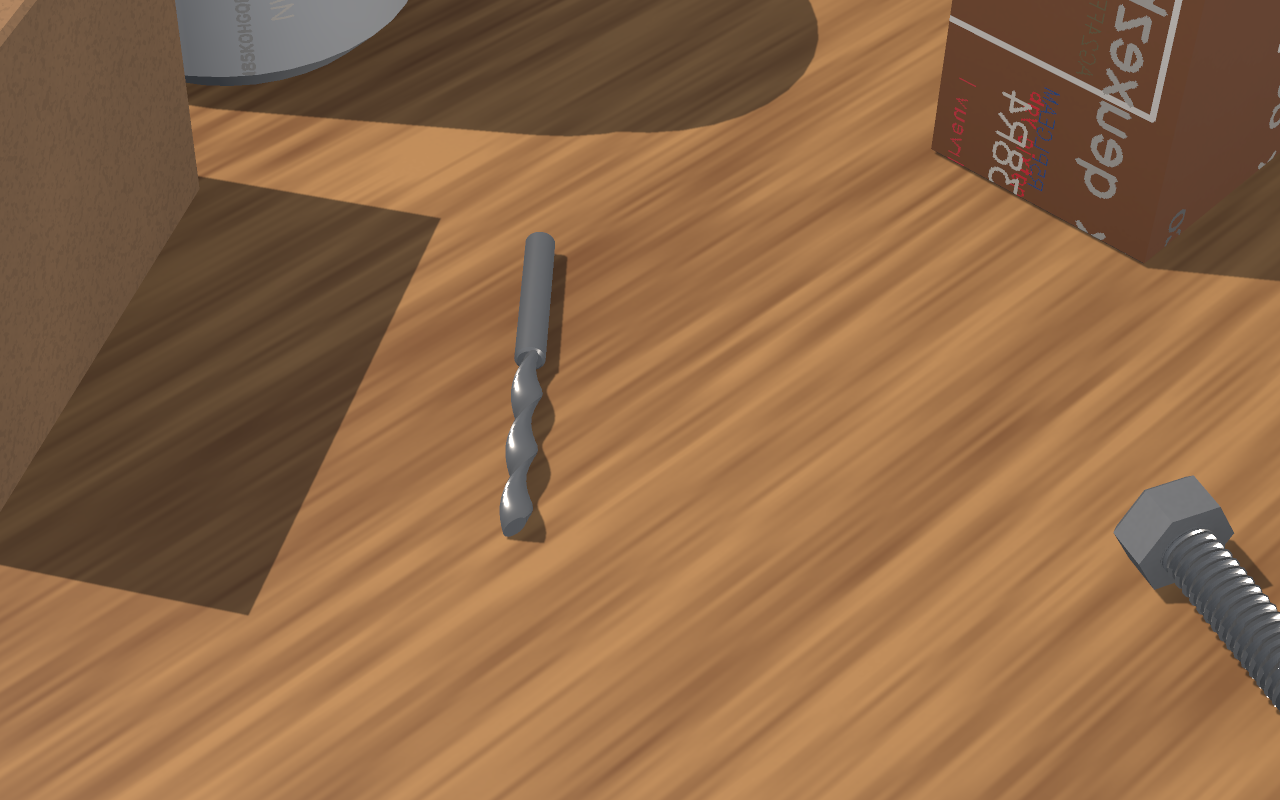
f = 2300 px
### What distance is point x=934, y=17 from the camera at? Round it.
approximately 39 cm

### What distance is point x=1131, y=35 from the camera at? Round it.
approximately 32 cm

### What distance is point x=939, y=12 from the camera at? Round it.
approximately 39 cm

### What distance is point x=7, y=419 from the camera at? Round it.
approximately 30 cm

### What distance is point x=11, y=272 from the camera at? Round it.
approximately 29 cm

